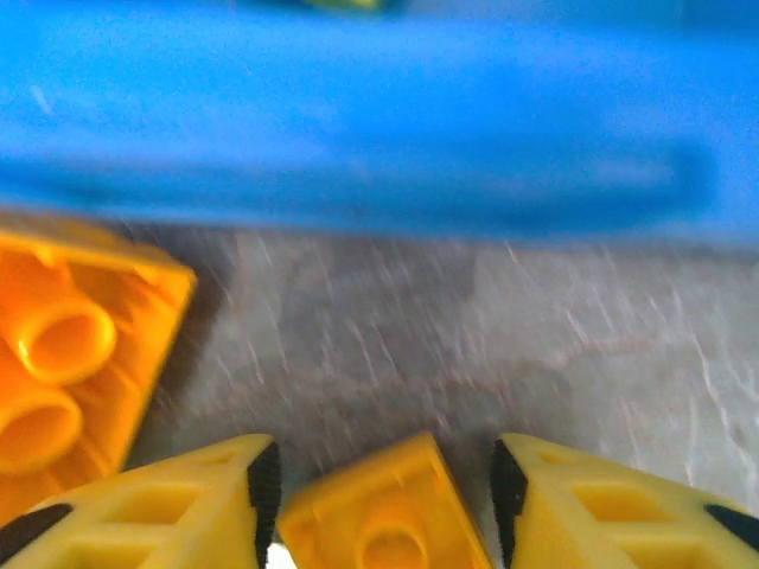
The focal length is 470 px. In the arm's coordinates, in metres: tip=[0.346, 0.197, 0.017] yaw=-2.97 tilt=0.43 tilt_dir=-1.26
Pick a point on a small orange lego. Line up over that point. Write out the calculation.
Small orange lego: pixel (380, 528)
Going straight down, the gripper lands at: (386, 454)
Error right in the picture ≈ 0.000 m
Error up in the picture ≈ -0.007 m
Picture right, in the arm's axes = (cos(yaw), sin(yaw)) = (cos(-2.97), sin(-2.97)) = (-0.985, -0.171)
Picture up, in the arm's axes = (-sin(yaw), cos(yaw)) = (0.171, -0.985)
Move = error right · picture right + error up · picture up = 0.000 · (-0.985, -0.171) + (-0.007) · (0.171, -0.985) = (-0.001, 0.007) m
New position = tip + move = (0.346, 0.197) + (-0.001, 0.007) = (0.345, 0.204) m
Length of the move = √((-0.001)² + 0.007²) = 0.007 m
Lined up to begin with (within 0.02 m)? 0.007 < 0.02, so yes
